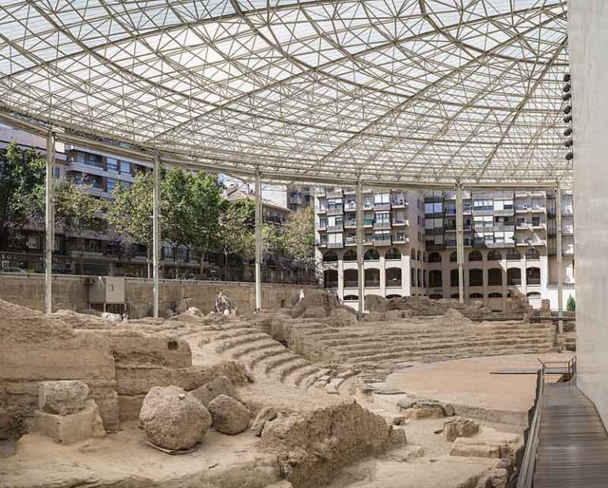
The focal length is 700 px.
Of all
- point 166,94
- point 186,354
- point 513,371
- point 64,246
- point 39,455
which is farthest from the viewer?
point 64,246

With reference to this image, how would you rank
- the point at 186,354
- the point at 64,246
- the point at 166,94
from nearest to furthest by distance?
1. the point at 186,354
2. the point at 166,94
3. the point at 64,246

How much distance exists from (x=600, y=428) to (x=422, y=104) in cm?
3180

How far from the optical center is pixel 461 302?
52938 millimetres

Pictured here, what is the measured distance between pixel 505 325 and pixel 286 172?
746 inches

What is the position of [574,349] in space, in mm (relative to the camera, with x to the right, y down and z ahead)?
(15905, 6218, 41188)

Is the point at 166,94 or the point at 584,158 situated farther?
the point at 166,94

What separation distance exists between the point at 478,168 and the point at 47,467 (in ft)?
151

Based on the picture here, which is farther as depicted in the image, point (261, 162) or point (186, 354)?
point (261, 162)

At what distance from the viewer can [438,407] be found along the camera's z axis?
810 inches

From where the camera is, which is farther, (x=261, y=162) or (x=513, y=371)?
(x=261, y=162)

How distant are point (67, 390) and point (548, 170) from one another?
159 ft

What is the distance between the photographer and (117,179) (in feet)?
227

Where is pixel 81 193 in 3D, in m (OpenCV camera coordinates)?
(-17.02, -3.84, 53.47)

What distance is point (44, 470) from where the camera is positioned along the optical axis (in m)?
11.4

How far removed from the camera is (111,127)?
3762cm

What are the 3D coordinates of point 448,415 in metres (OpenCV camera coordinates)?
(4.24, 5.03, 20.55)

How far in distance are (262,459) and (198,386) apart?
467 cm

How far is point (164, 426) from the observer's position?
1355cm

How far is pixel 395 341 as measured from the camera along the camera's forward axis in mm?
37312

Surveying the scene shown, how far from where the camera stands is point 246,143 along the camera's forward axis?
44312 millimetres

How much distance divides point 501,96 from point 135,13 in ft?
73.9

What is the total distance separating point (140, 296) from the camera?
1564 inches
